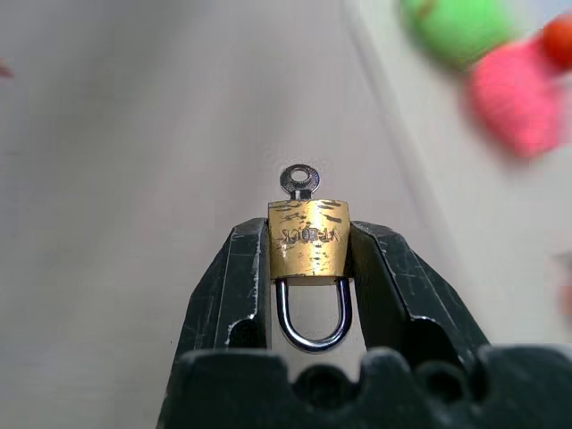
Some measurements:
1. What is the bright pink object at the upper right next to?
A bright green object
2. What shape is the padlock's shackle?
U-shaped
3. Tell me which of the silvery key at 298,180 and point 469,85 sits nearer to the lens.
The silvery key at 298,180 sits closer.
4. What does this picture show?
A black gripper holds a small brass padlock with a key in it above a plain pale surface, with blurry colourful objects at the upper right.
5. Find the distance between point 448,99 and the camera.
Roughly 11.6 inches from the viewpoint.
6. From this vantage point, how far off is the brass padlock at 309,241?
The depth is 3.7 inches.
